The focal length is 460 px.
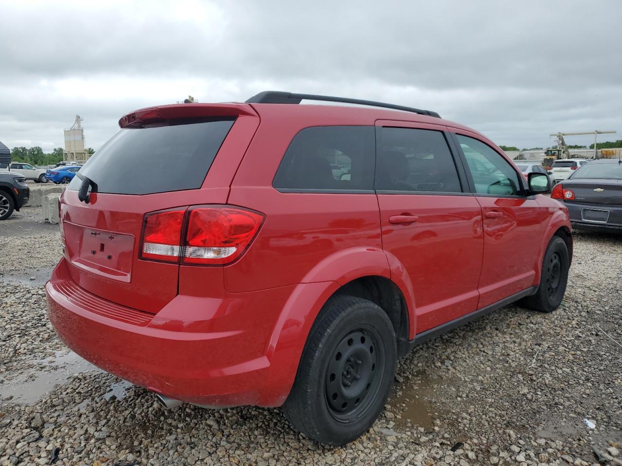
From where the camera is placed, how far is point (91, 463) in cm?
224

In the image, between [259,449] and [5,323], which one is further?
[5,323]

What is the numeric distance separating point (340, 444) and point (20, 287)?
4.46m

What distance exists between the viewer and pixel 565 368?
10.9ft

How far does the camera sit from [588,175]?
8.64 meters

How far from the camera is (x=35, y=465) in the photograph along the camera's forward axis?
222 cm

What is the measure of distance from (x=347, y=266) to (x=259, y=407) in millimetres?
1179

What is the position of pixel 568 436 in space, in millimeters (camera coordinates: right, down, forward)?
(1404, 1111, 2504)

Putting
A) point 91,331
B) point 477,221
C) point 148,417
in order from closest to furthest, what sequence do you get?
1. point 91,331
2. point 148,417
3. point 477,221

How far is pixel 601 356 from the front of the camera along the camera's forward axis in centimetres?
350

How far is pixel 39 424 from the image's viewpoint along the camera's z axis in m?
2.55

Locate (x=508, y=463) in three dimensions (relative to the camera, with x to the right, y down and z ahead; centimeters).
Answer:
(98, 115, 229)

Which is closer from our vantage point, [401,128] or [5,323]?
[401,128]

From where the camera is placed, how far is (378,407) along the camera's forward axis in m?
2.52

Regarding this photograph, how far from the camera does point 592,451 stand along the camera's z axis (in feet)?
7.81

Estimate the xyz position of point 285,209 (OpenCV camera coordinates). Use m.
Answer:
(-0.11, -0.10, 2.01)

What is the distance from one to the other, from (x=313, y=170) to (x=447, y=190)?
1185 millimetres

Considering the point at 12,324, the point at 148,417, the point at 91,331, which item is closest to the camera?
the point at 91,331

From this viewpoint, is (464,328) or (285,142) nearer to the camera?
(285,142)

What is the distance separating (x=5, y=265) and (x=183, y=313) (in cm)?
579

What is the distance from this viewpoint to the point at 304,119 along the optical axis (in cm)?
230

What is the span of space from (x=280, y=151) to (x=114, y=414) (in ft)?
5.94

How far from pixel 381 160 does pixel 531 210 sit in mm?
1867
